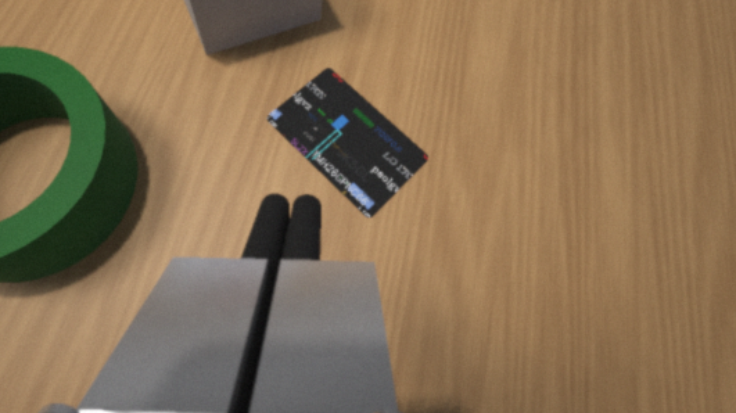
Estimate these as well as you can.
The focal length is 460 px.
fingertip-to-card at pixel (x=348, y=142) distance: 14.6cm.
fingertip-to-point at (x=674, y=22) distance: 34.7cm.
